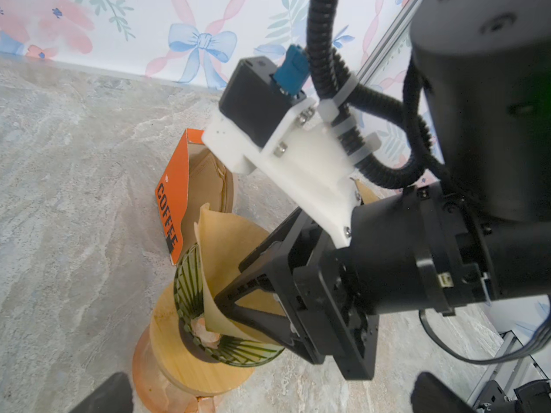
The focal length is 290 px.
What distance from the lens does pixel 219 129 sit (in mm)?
143

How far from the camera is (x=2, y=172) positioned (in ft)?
1.111

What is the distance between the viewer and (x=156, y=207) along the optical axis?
0.411 metres

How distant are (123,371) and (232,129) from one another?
26.7 centimetres

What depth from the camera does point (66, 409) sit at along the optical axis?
0.807ft

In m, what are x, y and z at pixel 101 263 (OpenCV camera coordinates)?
(-0.198, 0.062, 0.332)

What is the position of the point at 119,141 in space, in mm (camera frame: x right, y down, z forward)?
(-237, -91, 448)

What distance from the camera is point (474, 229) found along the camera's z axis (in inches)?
4.72

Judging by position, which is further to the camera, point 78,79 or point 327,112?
point 78,79

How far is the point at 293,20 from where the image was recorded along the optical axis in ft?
2.207

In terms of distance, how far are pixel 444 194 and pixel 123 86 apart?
55.2cm

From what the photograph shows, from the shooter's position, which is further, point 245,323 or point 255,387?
point 255,387

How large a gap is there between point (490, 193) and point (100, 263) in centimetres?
36.3

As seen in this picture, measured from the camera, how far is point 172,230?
0.371 m

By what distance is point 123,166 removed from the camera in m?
0.424

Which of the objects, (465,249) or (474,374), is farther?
(474,374)

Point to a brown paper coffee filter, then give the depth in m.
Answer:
[222,241], 0.221 m

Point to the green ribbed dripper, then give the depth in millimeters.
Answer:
(187, 286), 197 millimeters

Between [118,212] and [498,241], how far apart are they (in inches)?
15.48
